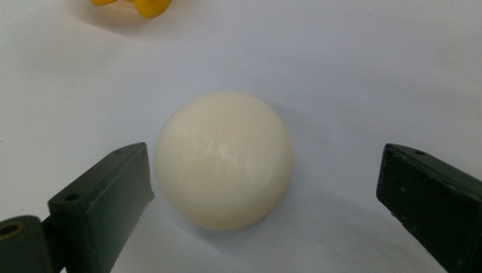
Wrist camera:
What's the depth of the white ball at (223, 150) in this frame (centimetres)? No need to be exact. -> Roughly 11 cm.
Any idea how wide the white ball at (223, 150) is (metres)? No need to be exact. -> Roughly 0.06 m.
